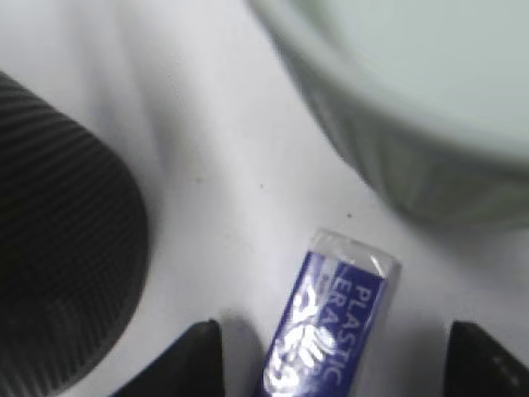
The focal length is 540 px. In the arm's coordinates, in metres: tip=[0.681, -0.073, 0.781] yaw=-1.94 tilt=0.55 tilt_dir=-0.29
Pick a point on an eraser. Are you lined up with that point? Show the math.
Eraser: at (320, 365)
Spot straight below the gripper: (331, 356)
Offset right in the picture ≈ -0.002 m
Offset up in the picture ≈ -0.002 m
Picture right, in the arm's axes = (cos(yaw), sin(yaw)) = (cos(-1.94), sin(-1.94)) = (-0.361, -0.933)
Picture up, in the arm's axes = (-sin(yaw), cos(yaw)) = (0.933, -0.361)
Move = offset right × picture right + offset up × picture up = -0.002 × (-0.361, -0.933) + (-0.002) × (0.933, -0.361) = (-0.001, 0.003) m
Target = tip + move = (0.681, -0.073) + (-0.001, 0.003) = (0.680, -0.070) m
Distance to move = √((-0.001)² + 0.003²) = 0.003 m
Lined up (within 0.02 m)? 0.003 < 0.02, so yes
